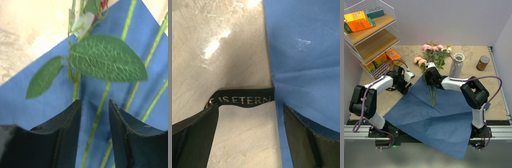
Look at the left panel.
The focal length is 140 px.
Operator: Estimate the real-world distance between the thin green stem @ x=98, y=115 and the broad leaf @ x=107, y=63.
Robot: 3.6 in
Operator: Which one's further back, the broad leaf @ x=107, y=63 or the spot at pixel x=16, y=103?
Robot: the spot at pixel x=16, y=103
Operator: Distance from camera: which is greater, the spot at pixel x=74, y=93 or the spot at pixel x=70, y=159?
Robot: the spot at pixel x=74, y=93
Operator: How far apart are the spot at pixel x=16, y=103 and the spot at pixel x=74, y=93 in real space, point to point?
Robot: 3.1 in
Operator: What's the depth of the thin green stem @ x=98, y=115 in this frame?
Robot: 6.5 in
